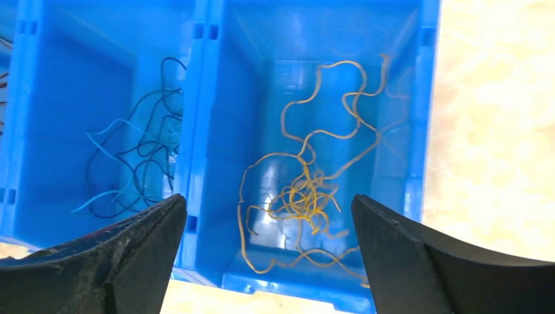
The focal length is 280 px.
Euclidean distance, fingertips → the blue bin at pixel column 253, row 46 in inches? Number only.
6.8
